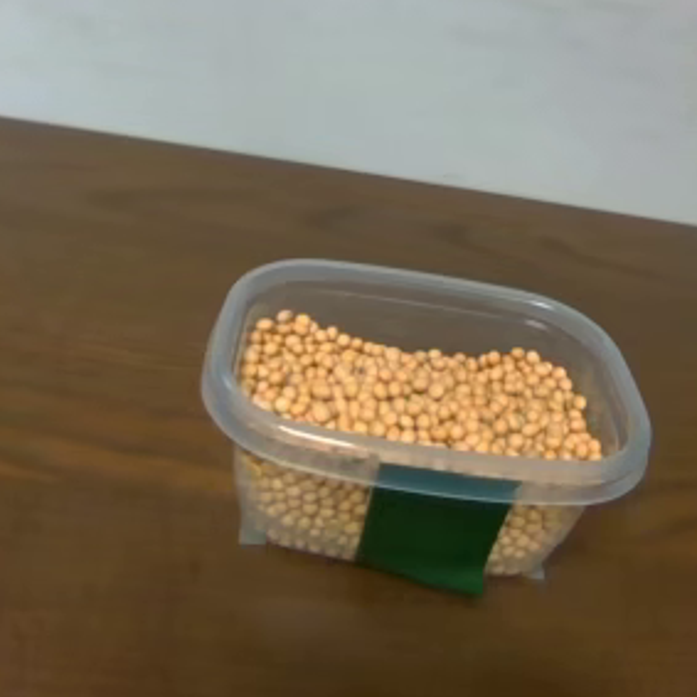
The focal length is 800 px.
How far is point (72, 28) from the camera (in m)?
0.56
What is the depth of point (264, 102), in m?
0.60
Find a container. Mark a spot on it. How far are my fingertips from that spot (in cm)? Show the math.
Where the fingertips would meet: pixel (354, 592), depth ≈ 9.5 cm
Container: pixel (306, 464), depth ≈ 24.9 cm
Ahead = object depth − fingertip depth = 24.9 − 9.5 = 15.4 cm
Right of the fingertips ≈ -1.5 cm
Down from the fingertips ≈ 1.7 cm
Total distance = √(ahead² + right² + down²) = √(15.4² + (-1.5)² + 1.7²) = 15.6 cm
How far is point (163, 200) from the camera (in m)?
0.53
